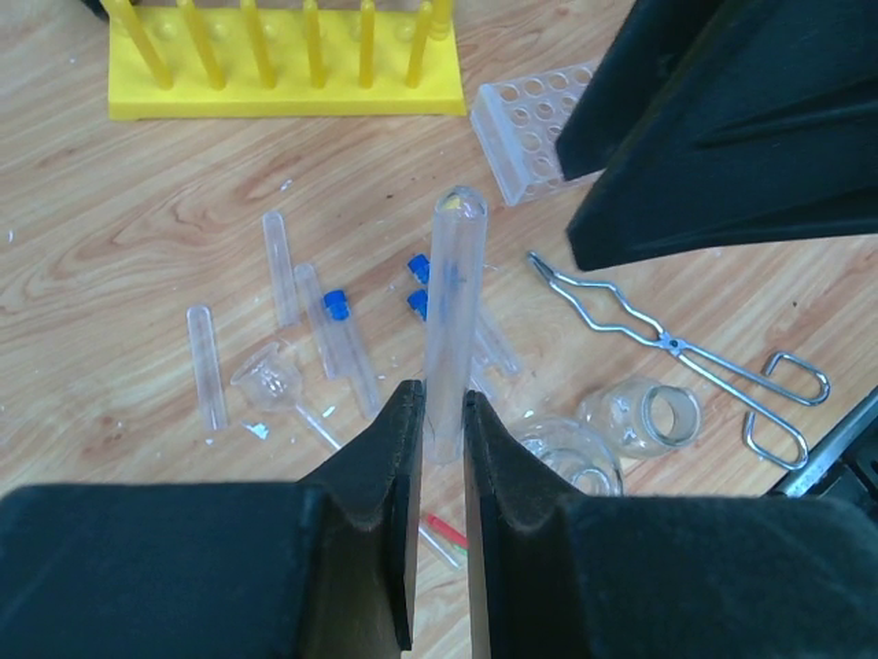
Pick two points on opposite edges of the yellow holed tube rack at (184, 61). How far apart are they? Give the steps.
Real size ≈ 22.8 cm
Opposite edges: (110, 59), (457, 59)
Size in the image = 457 - 110 = 347 px
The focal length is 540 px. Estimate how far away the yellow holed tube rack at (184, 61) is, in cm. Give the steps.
Distance from the camera = focal length * real size / size in the image = 540 * 22.8 / 347 = 35.5 cm
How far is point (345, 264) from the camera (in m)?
0.348
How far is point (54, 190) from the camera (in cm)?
33.1
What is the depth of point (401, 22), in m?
0.380
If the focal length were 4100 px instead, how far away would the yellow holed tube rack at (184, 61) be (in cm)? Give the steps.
Distance from the camera = focal length * real size / size in the image = 4100 * 22.8 / 347 = 269.4 cm
